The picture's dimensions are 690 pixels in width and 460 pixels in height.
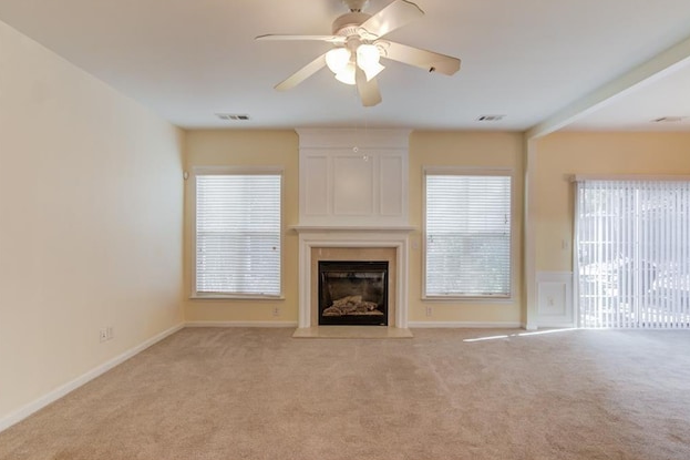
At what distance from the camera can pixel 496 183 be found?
16.3ft

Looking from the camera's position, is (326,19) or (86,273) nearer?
(326,19)

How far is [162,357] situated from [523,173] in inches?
189

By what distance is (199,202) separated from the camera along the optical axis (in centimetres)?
501

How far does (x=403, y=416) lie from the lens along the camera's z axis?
2.57 metres

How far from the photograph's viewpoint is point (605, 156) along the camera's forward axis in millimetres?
4920

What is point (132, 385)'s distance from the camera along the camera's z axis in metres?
3.09

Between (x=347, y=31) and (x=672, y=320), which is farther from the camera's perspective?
(x=672, y=320)

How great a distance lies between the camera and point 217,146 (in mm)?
4981

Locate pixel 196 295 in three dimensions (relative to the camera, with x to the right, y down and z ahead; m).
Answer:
(-1.97, 0.87, 4.99)

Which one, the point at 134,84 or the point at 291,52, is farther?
the point at 134,84

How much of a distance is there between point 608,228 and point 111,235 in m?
5.78

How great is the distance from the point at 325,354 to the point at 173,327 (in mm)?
2111

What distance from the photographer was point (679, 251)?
4.86m

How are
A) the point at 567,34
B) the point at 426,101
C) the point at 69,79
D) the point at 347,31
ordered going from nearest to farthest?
1. the point at 347,31
2. the point at 567,34
3. the point at 69,79
4. the point at 426,101

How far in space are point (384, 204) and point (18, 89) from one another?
12.1 ft

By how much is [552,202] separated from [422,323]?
2.35m

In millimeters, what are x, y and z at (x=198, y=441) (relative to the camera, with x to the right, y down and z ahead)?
(-882, 1276, 2275)

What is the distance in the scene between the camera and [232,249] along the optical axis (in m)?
4.99

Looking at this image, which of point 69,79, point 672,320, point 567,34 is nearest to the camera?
point 567,34

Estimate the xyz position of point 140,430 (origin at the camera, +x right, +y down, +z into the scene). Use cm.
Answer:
(-130, 127, 240)

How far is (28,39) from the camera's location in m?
2.53

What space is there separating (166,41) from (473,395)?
3395 millimetres
